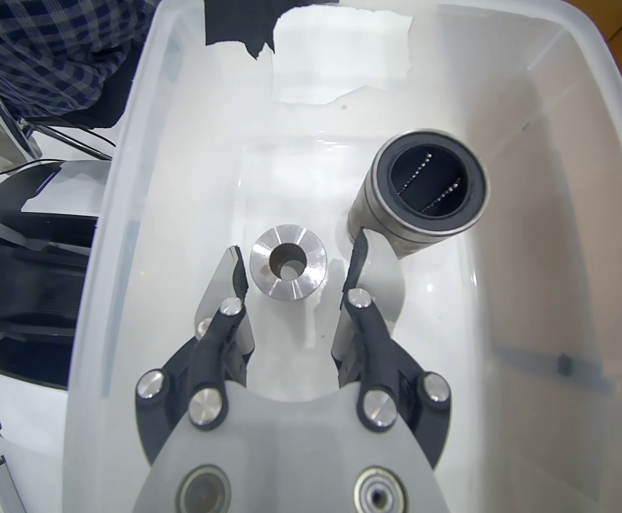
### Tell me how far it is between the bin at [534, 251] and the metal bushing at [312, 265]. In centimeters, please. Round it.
approx. 12cm

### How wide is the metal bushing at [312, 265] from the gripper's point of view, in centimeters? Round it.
approx. 4cm

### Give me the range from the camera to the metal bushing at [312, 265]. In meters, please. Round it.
approx. 0.11m

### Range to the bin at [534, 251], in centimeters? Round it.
approx. 11cm

